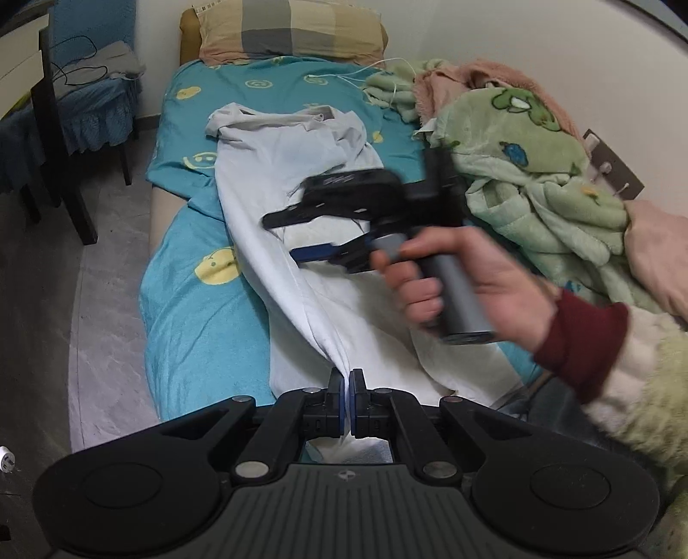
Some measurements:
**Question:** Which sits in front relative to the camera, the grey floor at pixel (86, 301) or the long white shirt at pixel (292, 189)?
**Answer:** the long white shirt

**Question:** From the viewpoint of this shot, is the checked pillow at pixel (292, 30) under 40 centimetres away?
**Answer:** no

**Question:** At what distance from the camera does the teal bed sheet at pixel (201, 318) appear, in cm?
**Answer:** 33.9 centimetres

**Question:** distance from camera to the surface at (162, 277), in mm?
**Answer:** 363 millimetres

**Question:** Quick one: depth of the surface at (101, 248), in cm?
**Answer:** 77.1 centimetres

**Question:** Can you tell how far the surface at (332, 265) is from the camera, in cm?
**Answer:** 39.3 centimetres

